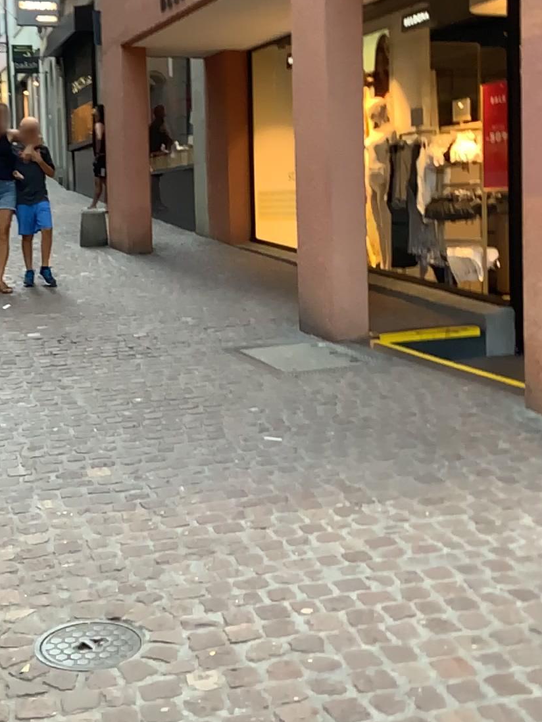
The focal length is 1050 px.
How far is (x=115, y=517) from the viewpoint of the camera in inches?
148

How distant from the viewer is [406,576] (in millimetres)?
3232

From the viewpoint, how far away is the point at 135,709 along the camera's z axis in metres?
2.54

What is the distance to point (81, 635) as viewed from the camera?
9.49 feet

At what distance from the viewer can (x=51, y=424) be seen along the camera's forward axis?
487 cm

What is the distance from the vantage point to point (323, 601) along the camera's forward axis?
308cm

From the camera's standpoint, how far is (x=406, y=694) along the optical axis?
259cm

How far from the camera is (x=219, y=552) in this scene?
3.45m
